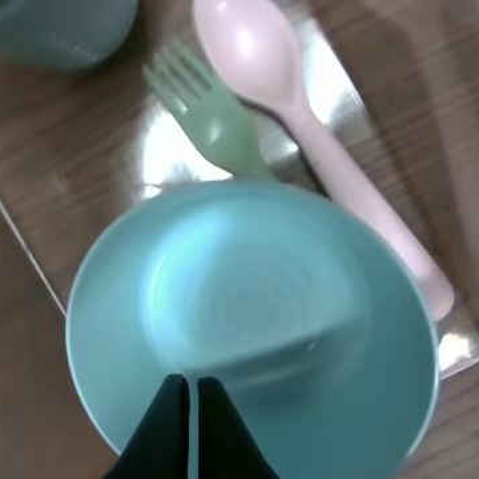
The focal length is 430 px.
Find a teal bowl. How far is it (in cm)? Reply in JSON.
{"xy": [242, 288], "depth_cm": 18.0}
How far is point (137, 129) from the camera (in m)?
0.19
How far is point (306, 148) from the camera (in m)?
0.17
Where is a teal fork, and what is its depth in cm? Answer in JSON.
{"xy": [204, 107], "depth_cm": 17.7}
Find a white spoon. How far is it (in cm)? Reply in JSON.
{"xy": [245, 32], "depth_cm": 16.5}
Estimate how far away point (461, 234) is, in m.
0.17
